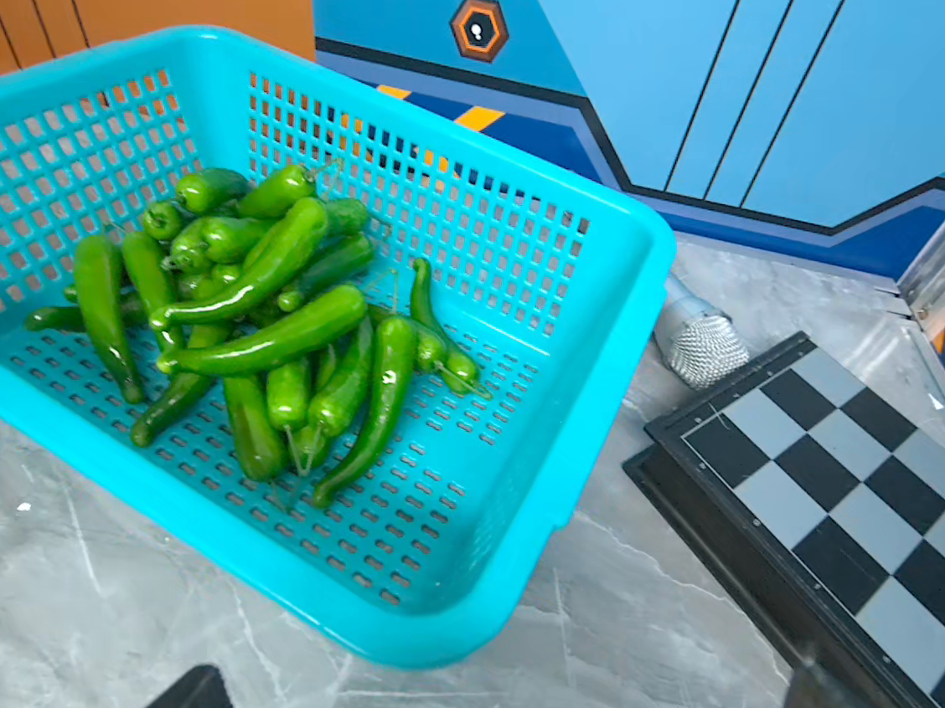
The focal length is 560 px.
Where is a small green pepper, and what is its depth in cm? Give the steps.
Pixel: (394, 349)
Edge pixels: (344, 488), (408, 324)
Size in pixels = sqrt((408 - 344)**2 + (488 - 324)**2) = 176 px
Actual size ~ 8.6 cm
Distance from the camera = focal length * actual size / size in pixels = 560 * 8.6 / 176 = 27.4 cm
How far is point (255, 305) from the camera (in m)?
0.291
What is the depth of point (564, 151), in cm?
50.9
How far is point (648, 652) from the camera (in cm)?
26.9
